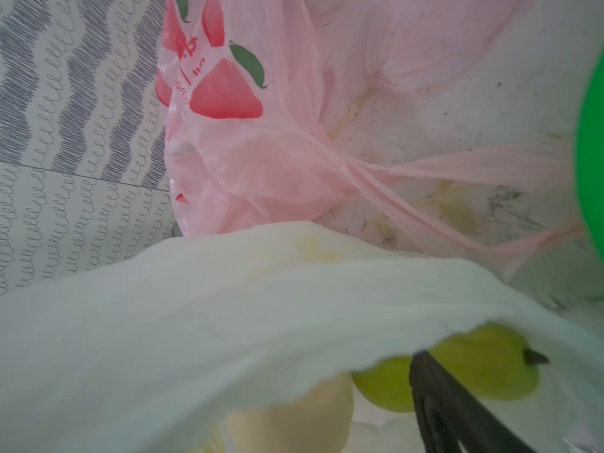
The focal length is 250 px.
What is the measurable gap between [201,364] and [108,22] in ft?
1.302

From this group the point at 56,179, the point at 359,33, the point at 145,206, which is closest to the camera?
the point at 359,33

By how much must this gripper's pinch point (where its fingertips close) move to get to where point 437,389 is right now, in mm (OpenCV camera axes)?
(42, -2, -17)

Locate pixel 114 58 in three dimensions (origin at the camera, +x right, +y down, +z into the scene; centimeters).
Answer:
(-24.6, -20.5, 32.5)

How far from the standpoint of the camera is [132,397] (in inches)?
4.50

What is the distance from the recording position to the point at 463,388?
0.076 meters

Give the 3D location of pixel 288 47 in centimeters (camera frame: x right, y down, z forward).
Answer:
(-1.0, -12.2, 18.3)

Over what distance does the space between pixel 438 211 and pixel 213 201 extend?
188mm

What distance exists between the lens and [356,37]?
0.763ft

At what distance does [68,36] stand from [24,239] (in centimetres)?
29.0

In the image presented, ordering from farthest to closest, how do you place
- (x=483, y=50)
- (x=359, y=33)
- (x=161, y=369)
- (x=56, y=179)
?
(x=56, y=179)
(x=359, y=33)
(x=483, y=50)
(x=161, y=369)

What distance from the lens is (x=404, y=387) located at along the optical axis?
13.3cm

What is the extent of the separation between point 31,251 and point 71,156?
0.170 meters

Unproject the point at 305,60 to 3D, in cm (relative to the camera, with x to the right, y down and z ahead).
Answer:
(0.2, -11.9, 19.3)

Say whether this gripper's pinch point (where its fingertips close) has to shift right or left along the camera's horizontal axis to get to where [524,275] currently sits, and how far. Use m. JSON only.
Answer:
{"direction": "right", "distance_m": 0.123}

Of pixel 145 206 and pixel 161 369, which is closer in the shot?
pixel 161 369

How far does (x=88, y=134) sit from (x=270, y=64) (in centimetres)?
33.5

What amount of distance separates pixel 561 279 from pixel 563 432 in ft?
0.228

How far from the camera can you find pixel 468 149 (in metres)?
0.164

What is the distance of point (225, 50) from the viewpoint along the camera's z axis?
176 millimetres

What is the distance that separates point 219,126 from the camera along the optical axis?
0.554 ft

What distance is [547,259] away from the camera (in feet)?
0.445

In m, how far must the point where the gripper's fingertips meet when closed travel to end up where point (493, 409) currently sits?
0.128

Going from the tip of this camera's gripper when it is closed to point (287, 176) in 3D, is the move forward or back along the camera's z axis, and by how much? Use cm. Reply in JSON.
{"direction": "forward", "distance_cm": 9.5}

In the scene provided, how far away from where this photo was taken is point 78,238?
430 millimetres

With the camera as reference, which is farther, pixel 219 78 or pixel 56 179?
pixel 56 179

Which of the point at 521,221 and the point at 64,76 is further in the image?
the point at 64,76
